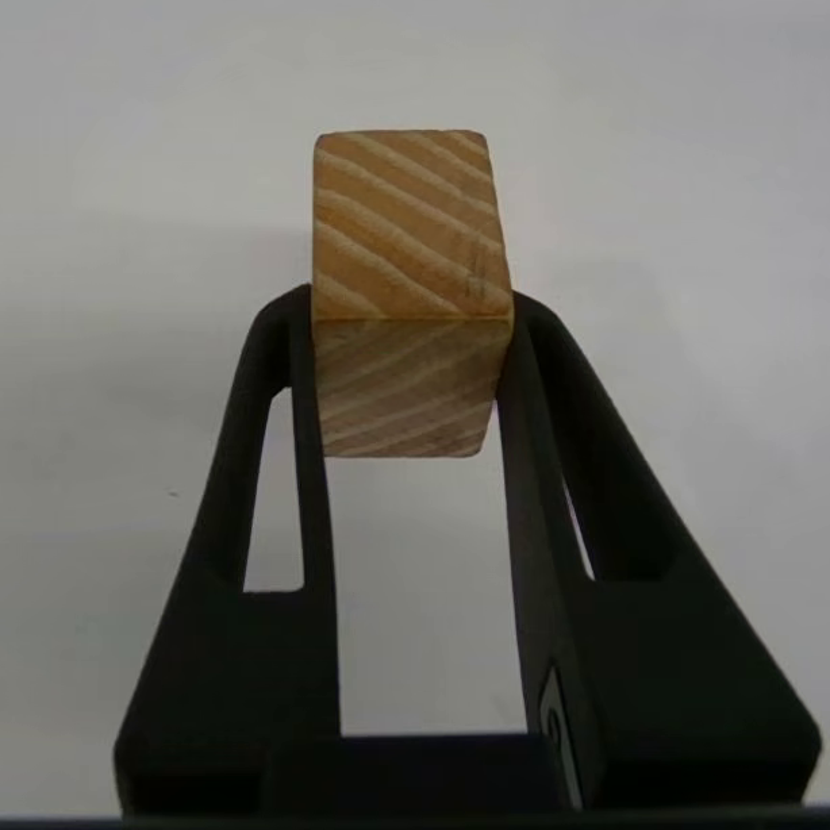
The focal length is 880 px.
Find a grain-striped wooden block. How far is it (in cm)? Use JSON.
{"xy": [410, 264], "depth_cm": 11.9}
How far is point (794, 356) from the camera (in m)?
0.21
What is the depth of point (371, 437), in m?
0.14
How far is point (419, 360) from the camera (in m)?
0.12
